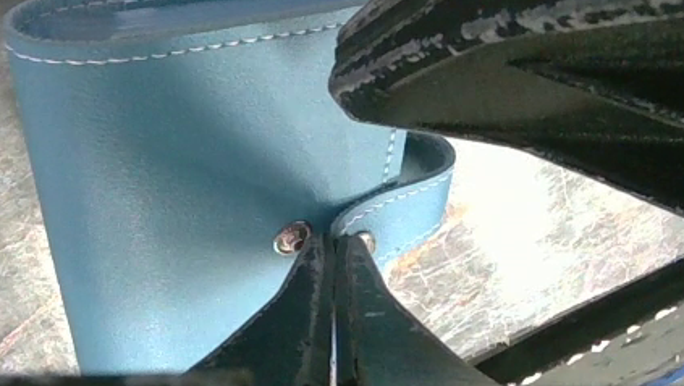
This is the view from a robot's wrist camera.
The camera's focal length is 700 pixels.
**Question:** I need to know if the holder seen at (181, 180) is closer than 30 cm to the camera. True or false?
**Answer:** true

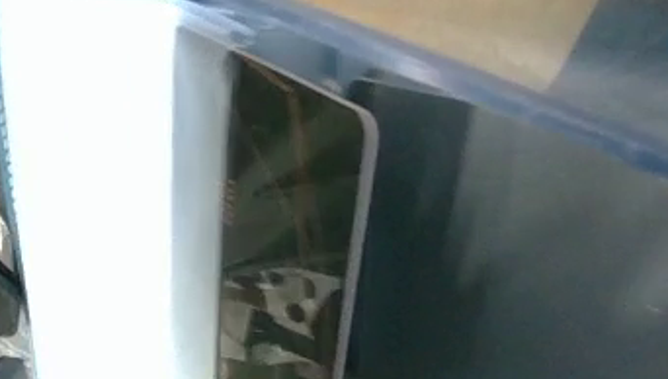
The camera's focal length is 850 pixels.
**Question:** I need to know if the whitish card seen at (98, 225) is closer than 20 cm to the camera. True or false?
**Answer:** true

